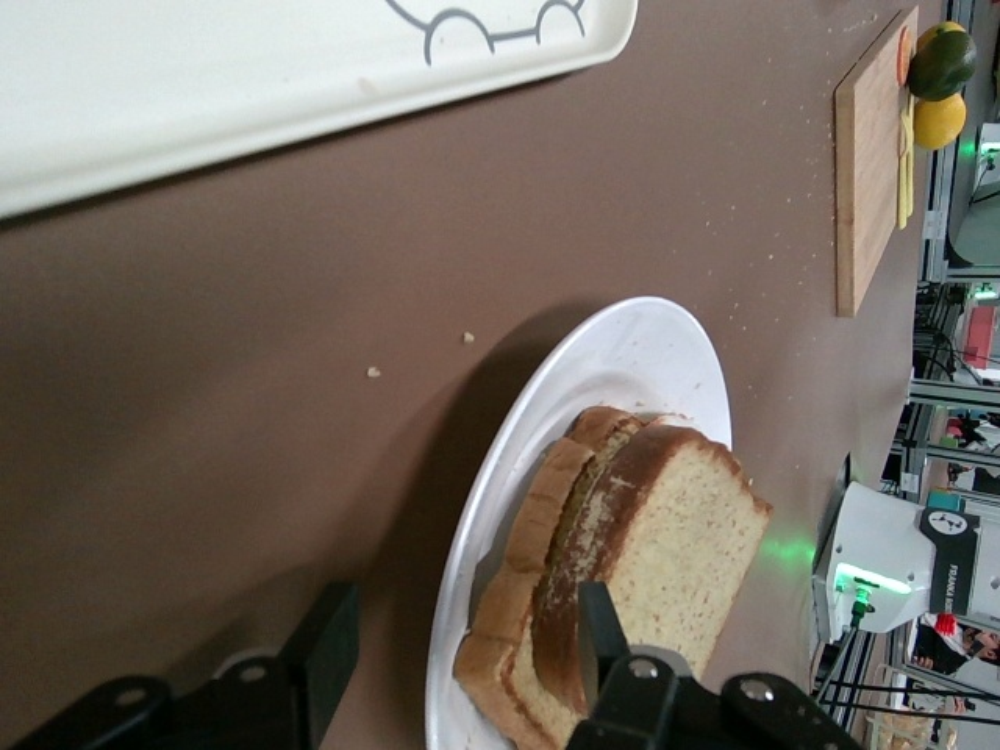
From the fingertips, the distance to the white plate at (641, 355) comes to 5.3 in.
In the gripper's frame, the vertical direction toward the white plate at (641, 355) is up.
